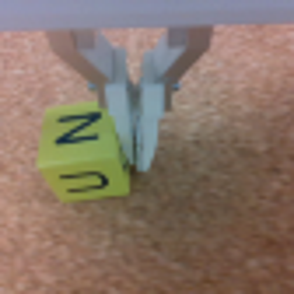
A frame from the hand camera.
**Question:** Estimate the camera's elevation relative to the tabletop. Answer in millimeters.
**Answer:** 160 millimetres

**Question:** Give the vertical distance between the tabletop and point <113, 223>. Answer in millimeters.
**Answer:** 0 millimetres

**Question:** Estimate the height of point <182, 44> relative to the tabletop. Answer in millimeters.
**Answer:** 39 millimetres

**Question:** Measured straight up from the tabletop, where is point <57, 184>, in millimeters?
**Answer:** 24 millimetres

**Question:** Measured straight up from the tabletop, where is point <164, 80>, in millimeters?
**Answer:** 16 millimetres

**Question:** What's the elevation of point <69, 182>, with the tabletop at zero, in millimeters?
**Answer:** 24 millimetres

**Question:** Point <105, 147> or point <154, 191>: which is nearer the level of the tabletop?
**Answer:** point <154, 191>

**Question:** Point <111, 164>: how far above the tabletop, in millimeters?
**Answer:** 34 millimetres

